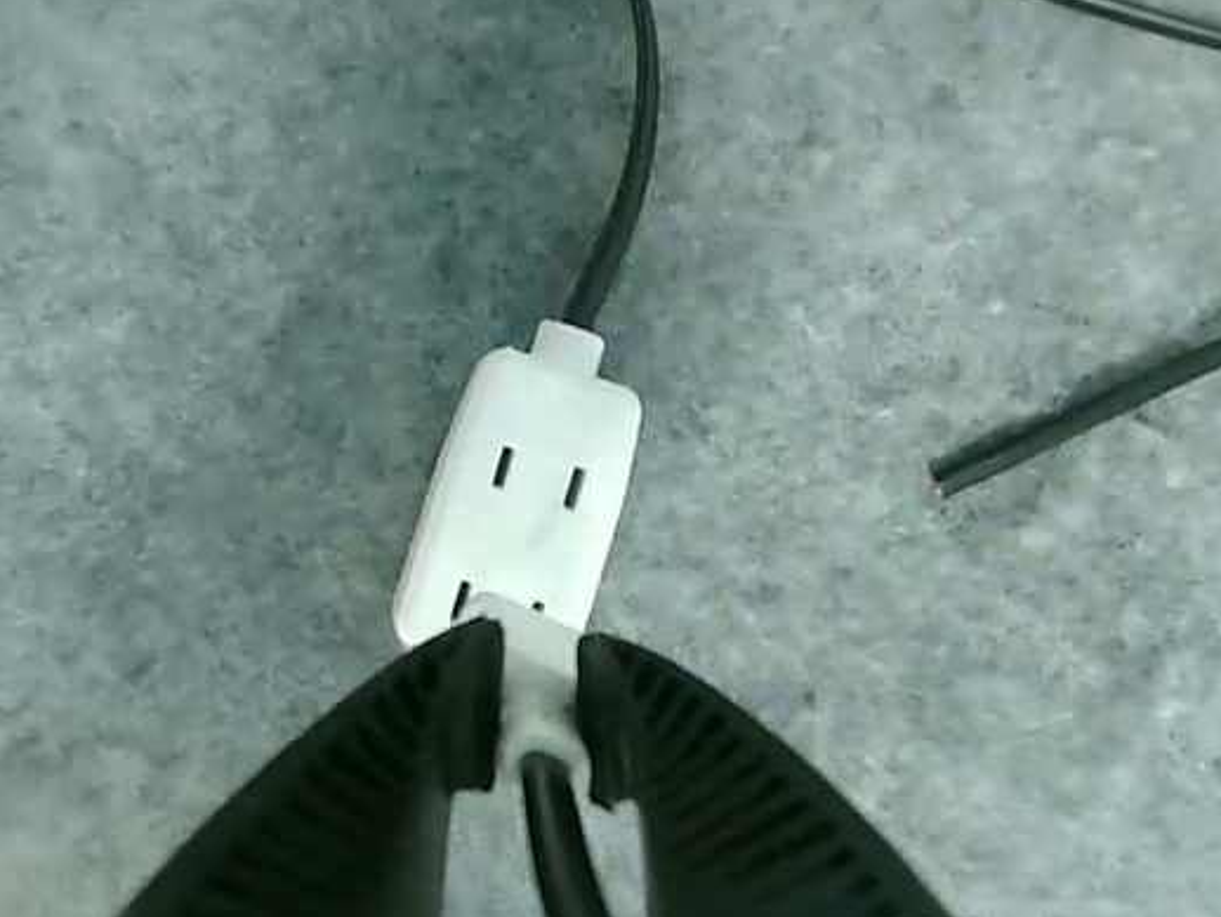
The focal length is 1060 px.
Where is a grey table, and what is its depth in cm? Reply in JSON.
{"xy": [133, 227], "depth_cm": 18.1}
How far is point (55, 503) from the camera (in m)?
0.178
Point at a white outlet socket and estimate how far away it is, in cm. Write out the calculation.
Location: (524, 482)
Edges: (434, 468), (616, 525)
Span in pixels = sqrt((616 - 434)**2 + (525 - 468)**2) = 191 px
Actual span ~ 3.0 cm
Distance = focal length * actual span / span in pixels = 1060 * 3.0 / 191 = 16.6 cm
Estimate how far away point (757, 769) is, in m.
0.100
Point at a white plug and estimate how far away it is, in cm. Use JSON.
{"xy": [533, 698], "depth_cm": 12.3}
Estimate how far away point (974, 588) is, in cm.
19.1
